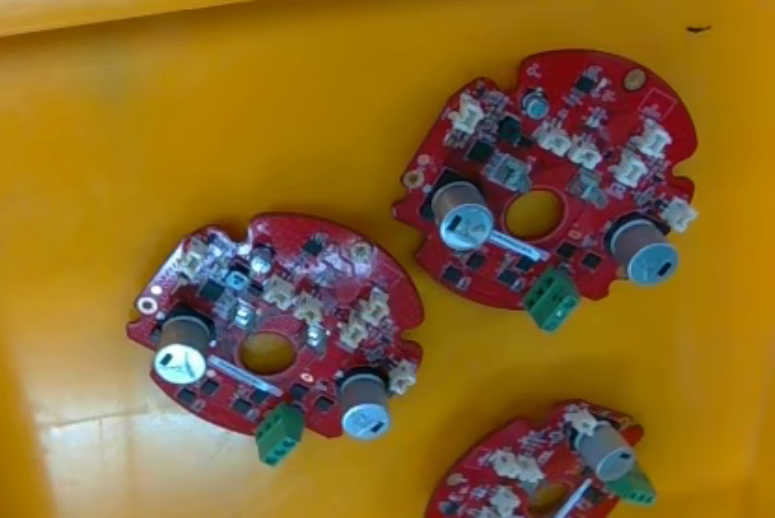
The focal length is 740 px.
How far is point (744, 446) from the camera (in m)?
0.30
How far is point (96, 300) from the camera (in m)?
0.23
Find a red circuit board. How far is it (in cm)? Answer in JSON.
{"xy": [346, 279], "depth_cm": 22.9}
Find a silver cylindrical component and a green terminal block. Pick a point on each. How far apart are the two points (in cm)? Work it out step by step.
Silver cylindrical component: at (643, 251), depth: about 22.5 cm
Green terminal block: at (279, 432), depth: about 24.7 cm
Difference across the image: about 12.9 cm
Depth difference = 24.7 - 22.5 = 2.2 cm
Total distance = sqrt(difference across the image^2 + depth difference^2) = sqrt(12.9^2 + 2.2^2) = 13.1 cm
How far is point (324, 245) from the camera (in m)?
0.22
